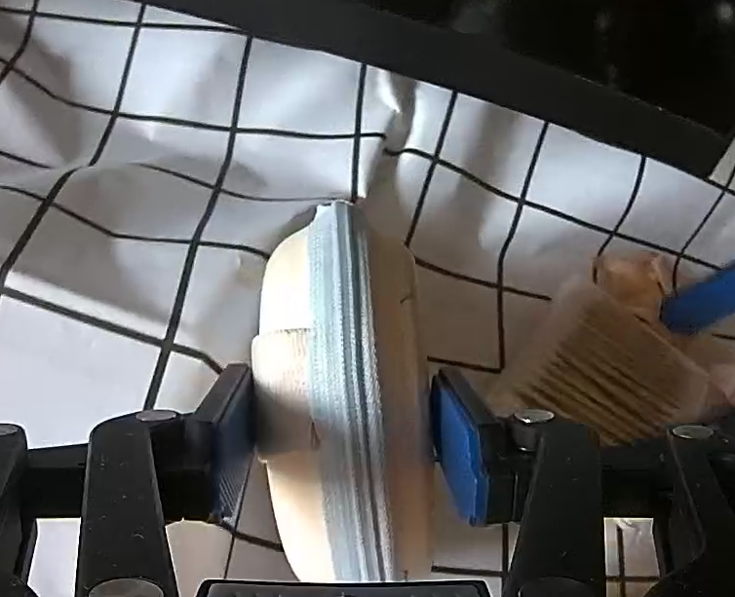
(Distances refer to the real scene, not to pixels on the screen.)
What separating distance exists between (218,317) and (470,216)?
12.7 centimetres

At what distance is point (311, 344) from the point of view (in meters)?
0.128

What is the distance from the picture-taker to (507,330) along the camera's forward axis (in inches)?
11.04

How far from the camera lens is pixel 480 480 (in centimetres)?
10.6

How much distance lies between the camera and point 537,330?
0.884ft

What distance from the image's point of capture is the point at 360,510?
12.1cm

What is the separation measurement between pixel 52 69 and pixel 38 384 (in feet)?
0.479

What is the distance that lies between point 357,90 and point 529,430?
198mm

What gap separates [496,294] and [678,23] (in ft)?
0.429

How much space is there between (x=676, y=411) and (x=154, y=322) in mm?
176

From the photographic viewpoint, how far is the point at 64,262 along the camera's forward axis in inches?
7.33

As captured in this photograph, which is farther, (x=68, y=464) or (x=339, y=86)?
(x=339, y=86)

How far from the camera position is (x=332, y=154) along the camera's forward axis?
0.874ft

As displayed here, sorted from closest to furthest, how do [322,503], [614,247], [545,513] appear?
1. [545,513]
2. [322,503]
3. [614,247]

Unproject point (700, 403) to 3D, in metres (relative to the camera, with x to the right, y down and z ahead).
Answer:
(0.121, 0.041, 0.244)

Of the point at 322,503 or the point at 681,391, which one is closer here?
the point at 322,503

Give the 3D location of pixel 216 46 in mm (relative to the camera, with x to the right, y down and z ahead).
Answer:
(-59, -97, 266)

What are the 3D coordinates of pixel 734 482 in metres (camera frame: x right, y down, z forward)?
(0.046, 0.025, 0.082)

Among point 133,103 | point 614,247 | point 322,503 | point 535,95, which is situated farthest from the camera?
point 614,247

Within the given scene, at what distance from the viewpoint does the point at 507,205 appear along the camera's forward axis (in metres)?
0.292

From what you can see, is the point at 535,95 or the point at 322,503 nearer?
the point at 322,503

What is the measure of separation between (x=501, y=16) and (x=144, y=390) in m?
0.142

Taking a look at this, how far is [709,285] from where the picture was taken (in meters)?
0.247
